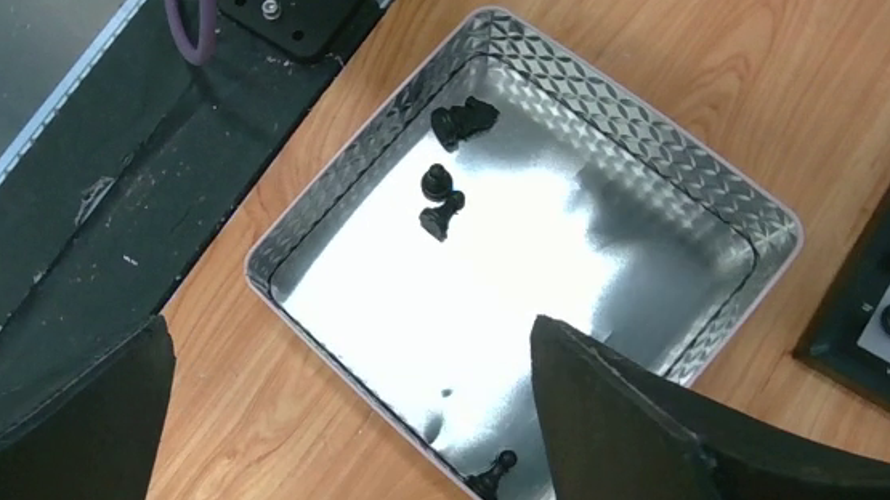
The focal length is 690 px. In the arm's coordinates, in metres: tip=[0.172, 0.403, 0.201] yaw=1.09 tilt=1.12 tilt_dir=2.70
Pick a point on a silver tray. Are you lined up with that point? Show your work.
Silver tray: at (642, 117)
Spot straight below the gripper: (376, 384)
Gap right in the picture ~ 0.121 m
Gap up in the picture ~ 0.112 m
Picture right, in the arm's axes = (cos(yaw), sin(yaw)) = (cos(1.09), sin(1.09)) = (0.462, 0.887)
Picture up, in the arm's axes = (-sin(yaw), cos(yaw)) = (-0.887, 0.462)
Move = gap right * picture right + gap up * picture up = 0.121 * (0.462, 0.887) + 0.112 * (-0.887, 0.462) = (-0.043, 0.159) m
Target = tip + move = (0.172, 0.403) + (-0.043, 0.159) = (0.129, 0.562) m
Distance to move = sqrt((-0.043)**2 + 0.159**2) = 0.165 m
Lined up (within 0.02 m)? 0.165 >= 0.02, so no
